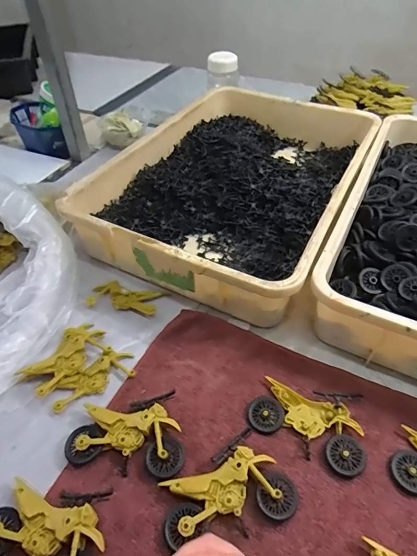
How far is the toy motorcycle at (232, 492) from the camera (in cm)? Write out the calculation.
Edge pixels: (165, 526), (297, 489)
Real size ≈ 12.4 cm
Apparent size = √((297 - 165)² + (526 - 489)²) = 137 px
Focal length ≈ 370 px
Distance = focal length · real size / apparent size = 370 · 12.4 / 137 = 33.5 cm
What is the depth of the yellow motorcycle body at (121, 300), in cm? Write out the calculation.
Edge pixels: (86, 299), (156, 311)
Real size ≈ 9.8 cm
Apparent size = √((156 - 86)² + (311 - 299)²) = 71 px
Distance = focal length · real size / apparent size = 370 · 9.8 / 71 = 51.1 cm
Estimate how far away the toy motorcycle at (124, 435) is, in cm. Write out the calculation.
Edge pixels: (64, 449), (182, 449)
Real size ≈ 12.0 cm
Apparent size = 182 - 64 = 118 px
Distance = focal length · real size / apparent size = 370 · 12.0 / 118 = 37.6 cm
